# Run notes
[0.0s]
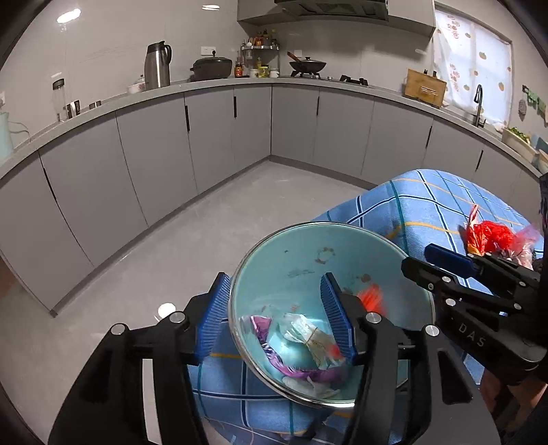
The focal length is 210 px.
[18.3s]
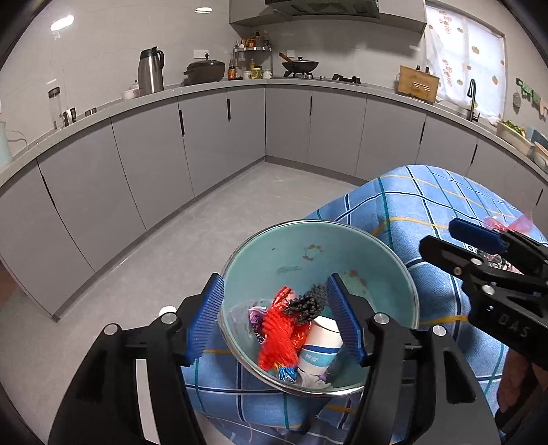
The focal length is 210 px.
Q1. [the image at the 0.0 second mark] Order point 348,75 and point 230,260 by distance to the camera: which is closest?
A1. point 230,260

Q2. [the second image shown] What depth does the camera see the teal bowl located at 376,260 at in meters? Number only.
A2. 0.257

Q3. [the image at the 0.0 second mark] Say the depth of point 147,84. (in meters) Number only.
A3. 0.725

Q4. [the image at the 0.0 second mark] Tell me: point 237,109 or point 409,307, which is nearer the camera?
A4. point 409,307

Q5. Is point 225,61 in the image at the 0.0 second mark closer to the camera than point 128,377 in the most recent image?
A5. No.

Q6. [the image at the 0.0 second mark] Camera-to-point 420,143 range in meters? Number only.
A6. 1.102

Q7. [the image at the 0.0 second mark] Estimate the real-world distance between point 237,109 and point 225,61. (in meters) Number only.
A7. 0.419

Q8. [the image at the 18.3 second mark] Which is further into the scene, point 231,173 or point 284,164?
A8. point 284,164

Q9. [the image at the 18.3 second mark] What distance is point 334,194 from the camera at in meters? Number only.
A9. 1.482

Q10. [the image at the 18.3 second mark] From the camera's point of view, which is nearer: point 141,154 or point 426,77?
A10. point 141,154

